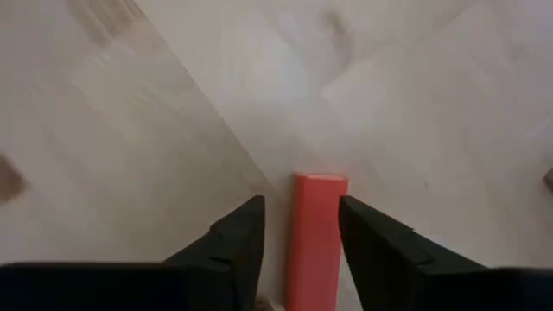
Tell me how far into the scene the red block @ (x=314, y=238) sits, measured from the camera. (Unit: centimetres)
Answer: 13.2cm
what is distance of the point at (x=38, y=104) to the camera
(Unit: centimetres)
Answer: 13.2cm
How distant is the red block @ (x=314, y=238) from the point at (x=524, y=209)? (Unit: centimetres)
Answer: 12.1cm
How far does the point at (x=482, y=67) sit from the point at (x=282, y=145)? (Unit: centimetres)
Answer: 11.2cm
